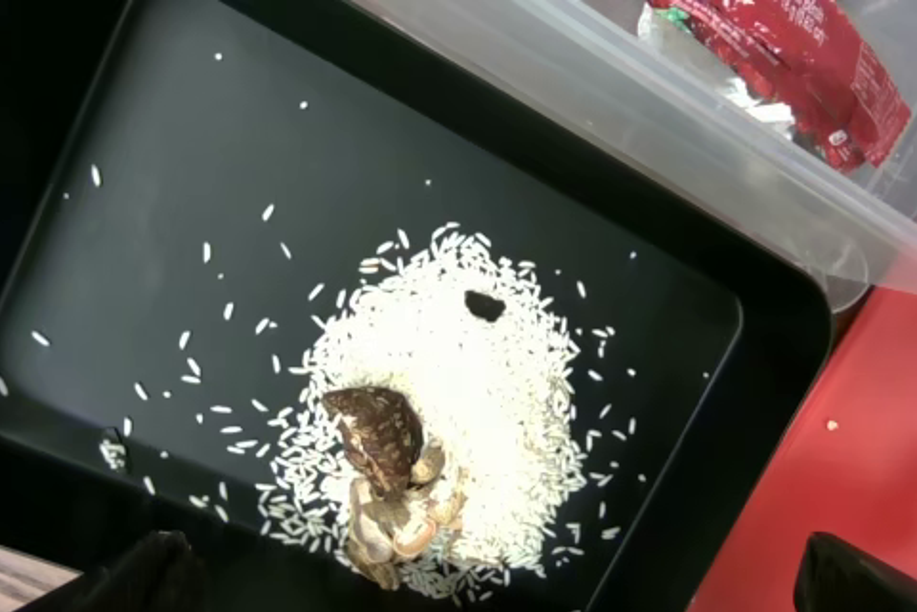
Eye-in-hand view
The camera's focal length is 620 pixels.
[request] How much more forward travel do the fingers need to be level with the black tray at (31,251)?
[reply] Depth-wise, along the approach, the black tray at (31,251) lies in front of the fingers by 12.3 centimetres.
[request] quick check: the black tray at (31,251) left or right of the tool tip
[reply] The side of the gripper that the black tray at (31,251) is on is the left.
